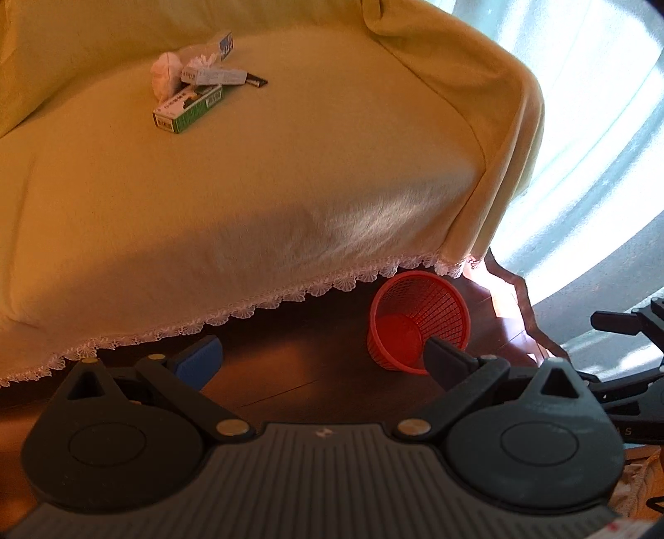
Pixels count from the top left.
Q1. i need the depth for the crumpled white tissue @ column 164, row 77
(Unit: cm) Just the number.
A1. 38.0

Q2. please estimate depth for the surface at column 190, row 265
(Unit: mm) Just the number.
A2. 402

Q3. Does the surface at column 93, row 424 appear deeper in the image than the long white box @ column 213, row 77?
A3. no

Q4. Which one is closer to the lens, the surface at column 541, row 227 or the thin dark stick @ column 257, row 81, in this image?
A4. thin dark stick @ column 257, row 81

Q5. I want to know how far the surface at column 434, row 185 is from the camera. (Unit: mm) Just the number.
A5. 436

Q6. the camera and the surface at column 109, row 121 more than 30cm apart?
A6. yes

